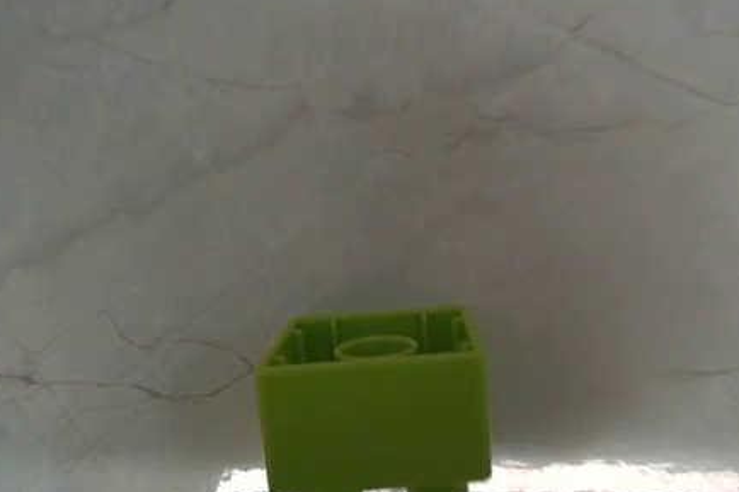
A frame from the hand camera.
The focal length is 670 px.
For the green brick, the width is 3.1 cm.
